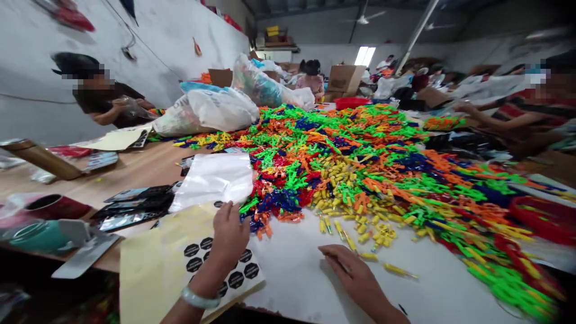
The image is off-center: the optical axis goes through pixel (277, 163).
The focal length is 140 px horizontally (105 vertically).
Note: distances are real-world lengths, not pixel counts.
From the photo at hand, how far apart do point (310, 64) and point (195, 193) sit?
2.27 meters

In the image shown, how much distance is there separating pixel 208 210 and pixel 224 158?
1.064ft

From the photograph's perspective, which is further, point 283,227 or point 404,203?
point 404,203

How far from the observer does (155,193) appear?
50.0cm

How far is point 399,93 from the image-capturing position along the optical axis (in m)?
2.79

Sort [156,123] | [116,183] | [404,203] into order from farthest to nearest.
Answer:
1. [156,123]
2. [116,183]
3. [404,203]

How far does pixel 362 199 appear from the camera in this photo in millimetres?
454

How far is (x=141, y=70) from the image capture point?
1974 mm

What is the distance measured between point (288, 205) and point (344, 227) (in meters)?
0.18

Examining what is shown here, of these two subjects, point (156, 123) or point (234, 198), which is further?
point (156, 123)

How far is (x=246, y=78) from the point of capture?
48.03 inches

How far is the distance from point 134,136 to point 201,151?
1.515 feet

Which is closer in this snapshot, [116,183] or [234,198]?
[234,198]

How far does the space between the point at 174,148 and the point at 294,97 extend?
4.096 feet

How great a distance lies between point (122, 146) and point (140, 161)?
0.809 feet

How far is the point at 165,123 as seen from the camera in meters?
0.94

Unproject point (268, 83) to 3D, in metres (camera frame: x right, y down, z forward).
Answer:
(-0.088, -0.990, 1.332)

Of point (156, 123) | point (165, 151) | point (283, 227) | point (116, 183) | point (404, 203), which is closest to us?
point (283, 227)

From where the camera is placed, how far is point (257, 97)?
4.339 feet

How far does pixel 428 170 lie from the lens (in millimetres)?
539

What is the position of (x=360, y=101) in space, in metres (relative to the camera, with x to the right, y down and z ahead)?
(0.982, -0.975, 1.696)

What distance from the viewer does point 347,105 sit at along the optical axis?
164.7 cm

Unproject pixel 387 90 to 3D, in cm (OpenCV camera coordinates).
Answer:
(254.6, -225.0, 331.5)
